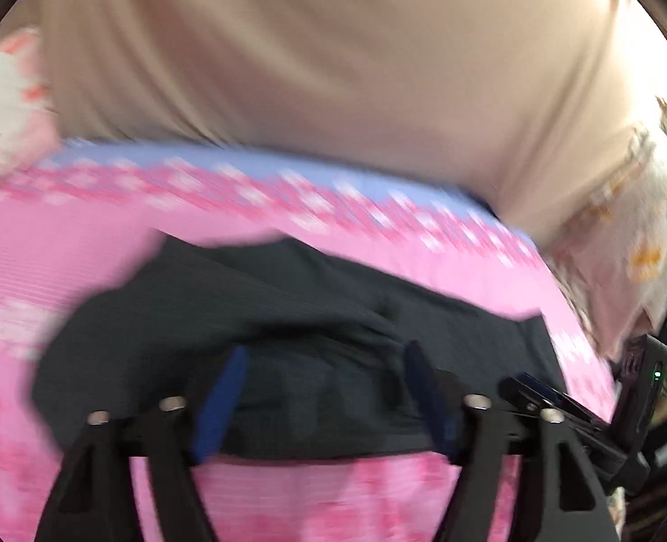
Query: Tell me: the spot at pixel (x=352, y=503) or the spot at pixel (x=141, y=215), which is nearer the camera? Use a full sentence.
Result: In the depth comparison of the spot at pixel (x=352, y=503) and the spot at pixel (x=141, y=215), the closer one is the spot at pixel (x=352, y=503).
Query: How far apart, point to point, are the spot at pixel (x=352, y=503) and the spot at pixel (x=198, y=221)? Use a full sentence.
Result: The segment joining the spot at pixel (x=352, y=503) and the spot at pixel (x=198, y=221) has a length of 309mm.
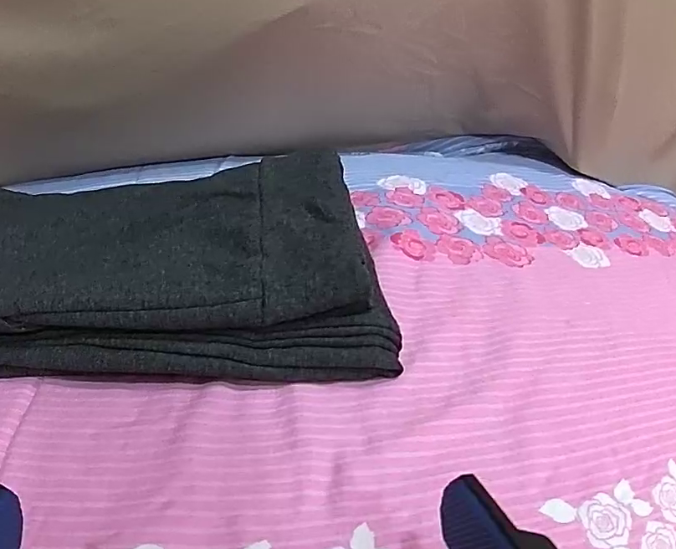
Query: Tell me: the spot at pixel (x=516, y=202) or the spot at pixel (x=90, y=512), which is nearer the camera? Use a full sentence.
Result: In the depth comparison of the spot at pixel (x=516, y=202) and the spot at pixel (x=90, y=512), the closer one is the spot at pixel (x=90, y=512).
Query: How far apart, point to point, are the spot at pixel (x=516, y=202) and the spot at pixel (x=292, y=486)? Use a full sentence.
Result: The segment joining the spot at pixel (x=516, y=202) and the spot at pixel (x=292, y=486) has a length of 312mm.
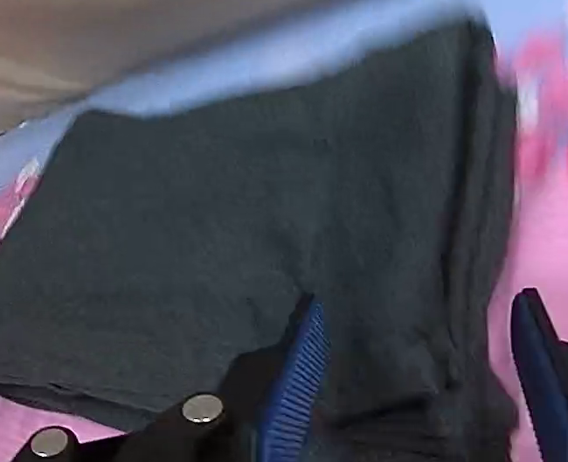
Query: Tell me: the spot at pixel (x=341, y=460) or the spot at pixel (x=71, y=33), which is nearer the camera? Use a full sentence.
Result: In the depth comparison of the spot at pixel (x=341, y=460) and the spot at pixel (x=71, y=33), the closer one is the spot at pixel (x=341, y=460).
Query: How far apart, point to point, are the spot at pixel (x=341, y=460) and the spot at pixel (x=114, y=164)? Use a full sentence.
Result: The segment joining the spot at pixel (x=341, y=460) and the spot at pixel (x=114, y=164) has a length of 231mm.
